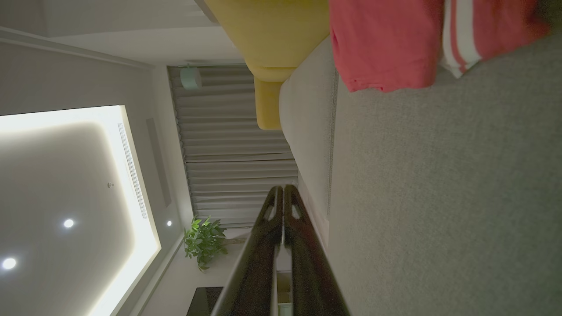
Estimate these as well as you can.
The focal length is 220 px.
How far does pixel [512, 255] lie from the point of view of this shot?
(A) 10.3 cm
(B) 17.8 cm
A
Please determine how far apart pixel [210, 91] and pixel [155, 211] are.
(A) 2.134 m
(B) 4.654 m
A
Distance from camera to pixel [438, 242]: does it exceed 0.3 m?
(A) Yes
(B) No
B
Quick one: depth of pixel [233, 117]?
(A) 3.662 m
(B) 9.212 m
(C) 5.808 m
A
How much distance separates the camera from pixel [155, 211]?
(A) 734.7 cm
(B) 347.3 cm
B
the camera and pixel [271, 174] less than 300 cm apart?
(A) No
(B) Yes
A
